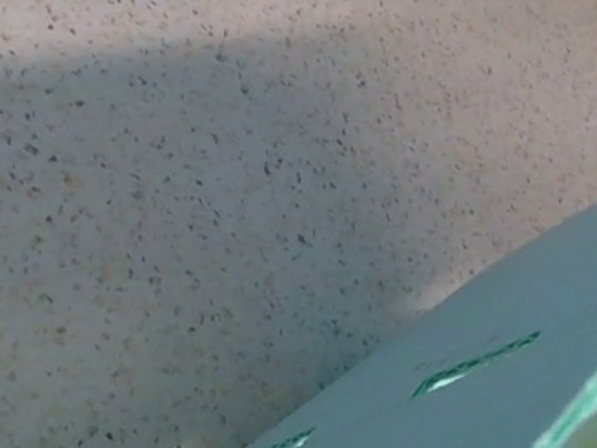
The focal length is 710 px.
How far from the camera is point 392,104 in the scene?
0.359 meters

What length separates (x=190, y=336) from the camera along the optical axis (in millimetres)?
238

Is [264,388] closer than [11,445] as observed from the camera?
No

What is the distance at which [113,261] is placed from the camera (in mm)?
231

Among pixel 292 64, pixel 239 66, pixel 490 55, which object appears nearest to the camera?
pixel 239 66

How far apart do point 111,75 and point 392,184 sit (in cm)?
14.0

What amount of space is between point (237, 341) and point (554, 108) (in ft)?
0.966

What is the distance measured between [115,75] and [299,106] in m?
0.089

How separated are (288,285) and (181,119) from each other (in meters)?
0.076

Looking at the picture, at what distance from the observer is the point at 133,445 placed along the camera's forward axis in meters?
0.211

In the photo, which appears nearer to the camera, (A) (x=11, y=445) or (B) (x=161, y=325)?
(A) (x=11, y=445)

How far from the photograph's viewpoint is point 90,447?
7.98 inches

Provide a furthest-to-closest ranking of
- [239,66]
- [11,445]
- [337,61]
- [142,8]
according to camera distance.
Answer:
[337,61] > [239,66] > [142,8] > [11,445]

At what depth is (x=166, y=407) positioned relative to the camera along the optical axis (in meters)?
0.223

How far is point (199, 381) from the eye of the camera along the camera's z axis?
0.234m

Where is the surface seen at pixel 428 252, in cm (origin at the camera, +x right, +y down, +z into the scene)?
(5.7, 1.3, 33.2)

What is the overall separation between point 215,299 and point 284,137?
0.086 meters

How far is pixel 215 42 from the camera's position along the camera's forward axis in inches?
11.80

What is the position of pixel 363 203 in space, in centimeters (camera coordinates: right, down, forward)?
(2.7, -0.9, 31.8)

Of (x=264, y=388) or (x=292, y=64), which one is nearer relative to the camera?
(x=264, y=388)

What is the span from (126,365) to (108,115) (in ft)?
0.299

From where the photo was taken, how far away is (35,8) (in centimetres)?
25.0

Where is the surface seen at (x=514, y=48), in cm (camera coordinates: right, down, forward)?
(13.0, -10.8, 45.7)
